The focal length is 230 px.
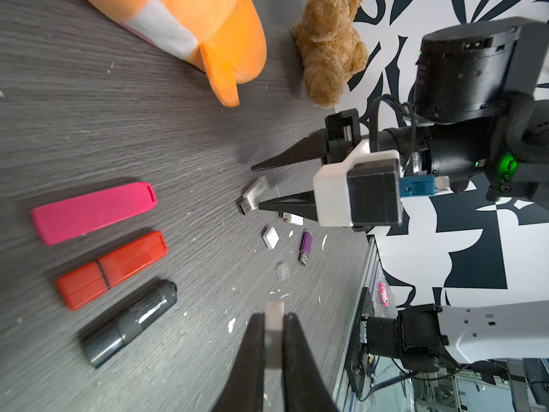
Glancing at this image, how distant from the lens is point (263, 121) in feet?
0.955

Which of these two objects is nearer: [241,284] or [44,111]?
[44,111]

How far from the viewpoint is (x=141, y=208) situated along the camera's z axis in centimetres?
14.2

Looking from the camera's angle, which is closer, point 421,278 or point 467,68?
point 467,68

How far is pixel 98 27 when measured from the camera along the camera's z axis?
0.462ft

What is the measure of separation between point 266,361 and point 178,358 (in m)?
0.108

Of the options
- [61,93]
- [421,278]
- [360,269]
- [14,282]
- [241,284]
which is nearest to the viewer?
[14,282]

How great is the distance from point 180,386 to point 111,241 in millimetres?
102

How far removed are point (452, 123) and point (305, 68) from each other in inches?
10.40

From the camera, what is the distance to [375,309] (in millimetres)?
557

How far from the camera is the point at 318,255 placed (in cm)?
37.5

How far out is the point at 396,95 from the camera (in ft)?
1.867

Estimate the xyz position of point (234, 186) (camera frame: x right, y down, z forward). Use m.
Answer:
(-0.040, -0.019, 0.230)

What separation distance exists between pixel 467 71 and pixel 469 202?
544 mm

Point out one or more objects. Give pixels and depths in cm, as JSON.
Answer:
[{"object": "small pale cap", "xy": [274, 308], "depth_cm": 9.3}]

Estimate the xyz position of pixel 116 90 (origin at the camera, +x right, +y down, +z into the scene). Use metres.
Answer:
(-0.103, -0.071, 0.146)

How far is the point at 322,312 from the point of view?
35.3 centimetres

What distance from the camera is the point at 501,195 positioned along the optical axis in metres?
0.195
